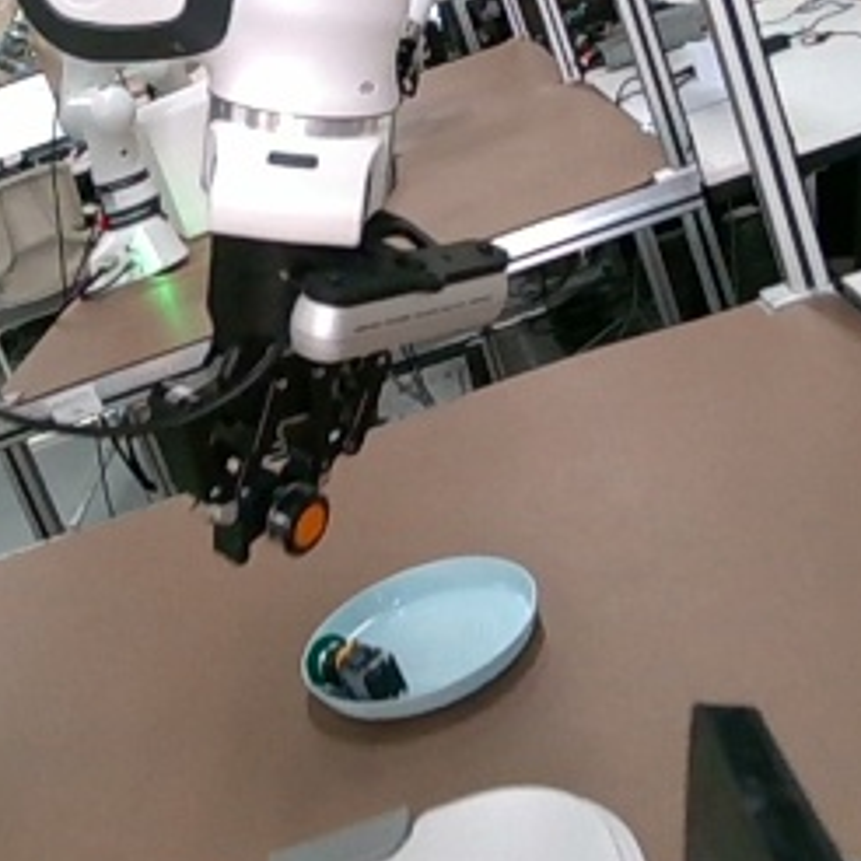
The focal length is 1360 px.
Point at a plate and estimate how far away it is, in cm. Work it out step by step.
Location: (456, 617)
Endpoints: (311, 695), (534, 584)
Span in pixels = √((534 - 311)² + (695 - 584)²) = 249 px
Actual span ≈ 18.3 cm
Depth = focal length × actual span / span in pixels = 1360 × 18.3 / 249 = 100.0 cm
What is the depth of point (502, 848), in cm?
53.8
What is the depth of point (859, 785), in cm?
72.7
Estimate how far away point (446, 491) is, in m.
1.27
